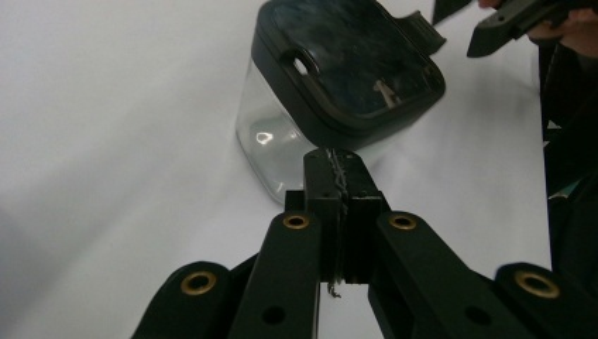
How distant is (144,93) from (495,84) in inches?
13.41

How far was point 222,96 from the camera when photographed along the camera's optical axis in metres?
0.21

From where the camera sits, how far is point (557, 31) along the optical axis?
0.749 ft

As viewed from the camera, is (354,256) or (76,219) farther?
(76,219)

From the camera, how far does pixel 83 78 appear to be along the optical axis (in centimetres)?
18.2

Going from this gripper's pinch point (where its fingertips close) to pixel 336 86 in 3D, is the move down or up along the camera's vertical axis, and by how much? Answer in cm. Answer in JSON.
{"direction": "up", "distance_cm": 3.6}

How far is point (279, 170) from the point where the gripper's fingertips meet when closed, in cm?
7.6

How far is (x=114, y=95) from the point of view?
183mm

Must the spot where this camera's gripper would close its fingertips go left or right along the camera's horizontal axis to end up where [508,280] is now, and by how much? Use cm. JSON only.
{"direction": "right", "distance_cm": 2.9}

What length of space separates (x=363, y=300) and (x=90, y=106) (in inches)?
7.47

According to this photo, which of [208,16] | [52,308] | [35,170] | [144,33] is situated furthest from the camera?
[208,16]

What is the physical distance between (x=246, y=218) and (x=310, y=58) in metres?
0.09

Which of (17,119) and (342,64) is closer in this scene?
(342,64)

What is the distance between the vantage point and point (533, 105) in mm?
331

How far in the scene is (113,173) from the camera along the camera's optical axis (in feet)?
0.53

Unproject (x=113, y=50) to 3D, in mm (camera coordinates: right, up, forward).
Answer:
(-121, 78, 198)

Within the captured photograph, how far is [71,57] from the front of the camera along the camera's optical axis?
186mm

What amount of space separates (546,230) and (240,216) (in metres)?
0.24

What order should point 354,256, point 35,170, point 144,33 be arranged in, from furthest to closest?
point 144,33, point 35,170, point 354,256

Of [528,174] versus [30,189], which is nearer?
[30,189]

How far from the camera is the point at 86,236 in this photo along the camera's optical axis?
14.3cm

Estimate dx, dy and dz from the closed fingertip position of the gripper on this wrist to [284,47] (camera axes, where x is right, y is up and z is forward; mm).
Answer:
(-16, 53, 17)

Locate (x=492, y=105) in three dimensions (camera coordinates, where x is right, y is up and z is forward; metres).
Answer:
(0.195, 0.065, 0.306)

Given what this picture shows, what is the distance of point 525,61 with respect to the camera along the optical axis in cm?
37.4

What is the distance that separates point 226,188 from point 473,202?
0.18 metres

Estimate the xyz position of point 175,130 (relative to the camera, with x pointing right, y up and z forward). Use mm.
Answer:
(-75, 24, 184)
